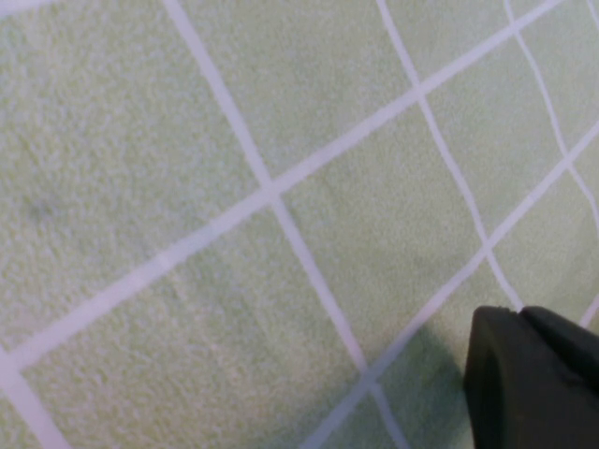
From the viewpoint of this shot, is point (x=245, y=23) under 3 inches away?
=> No.
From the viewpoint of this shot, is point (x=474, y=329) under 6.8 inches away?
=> Yes.
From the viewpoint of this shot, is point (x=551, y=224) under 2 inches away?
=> No.
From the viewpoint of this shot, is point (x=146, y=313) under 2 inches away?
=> No.
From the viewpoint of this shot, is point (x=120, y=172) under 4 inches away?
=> Yes.
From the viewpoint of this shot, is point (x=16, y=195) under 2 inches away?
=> No.
